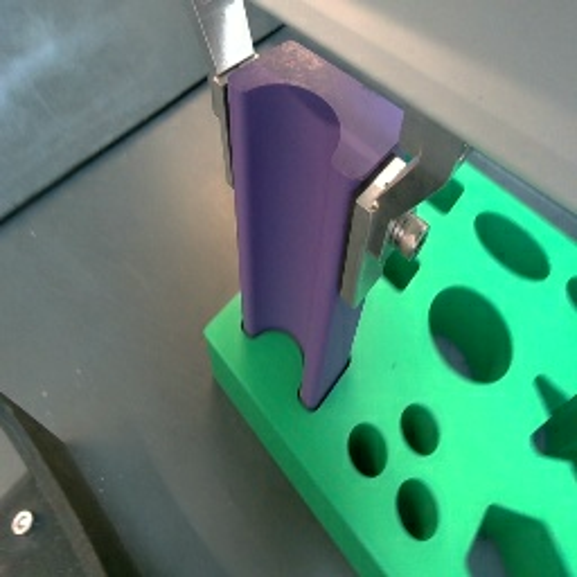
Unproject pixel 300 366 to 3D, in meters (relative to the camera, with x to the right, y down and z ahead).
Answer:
(0.011, 0.034, 0.205)

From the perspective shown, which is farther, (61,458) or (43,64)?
(43,64)

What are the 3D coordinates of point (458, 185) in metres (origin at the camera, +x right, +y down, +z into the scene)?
(0.143, -0.062, 0.282)

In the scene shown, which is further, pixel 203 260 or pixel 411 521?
pixel 203 260

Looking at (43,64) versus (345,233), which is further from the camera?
(43,64)

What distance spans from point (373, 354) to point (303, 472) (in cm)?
6.5

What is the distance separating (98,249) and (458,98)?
0.971ft

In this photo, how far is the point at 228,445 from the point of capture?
23.2 cm

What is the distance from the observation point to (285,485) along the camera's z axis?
223 mm

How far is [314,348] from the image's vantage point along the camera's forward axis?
162mm

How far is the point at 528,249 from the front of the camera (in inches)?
10.30

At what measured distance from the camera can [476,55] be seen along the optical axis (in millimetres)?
63

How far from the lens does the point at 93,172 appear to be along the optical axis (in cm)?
33.3

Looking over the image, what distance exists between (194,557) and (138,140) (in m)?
0.292

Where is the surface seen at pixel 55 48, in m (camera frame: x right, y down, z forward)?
(-0.207, -0.165, 0.318)

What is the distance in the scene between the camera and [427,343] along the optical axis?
21.4 cm

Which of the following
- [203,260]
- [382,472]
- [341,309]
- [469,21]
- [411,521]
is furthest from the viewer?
[203,260]

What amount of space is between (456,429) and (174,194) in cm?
26.7

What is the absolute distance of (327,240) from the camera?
0.405 feet

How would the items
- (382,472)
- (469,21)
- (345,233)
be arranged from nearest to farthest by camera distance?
(469,21) → (345,233) → (382,472)

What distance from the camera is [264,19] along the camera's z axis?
0.437 m

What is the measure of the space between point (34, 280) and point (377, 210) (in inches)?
11.24

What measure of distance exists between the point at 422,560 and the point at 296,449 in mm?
70
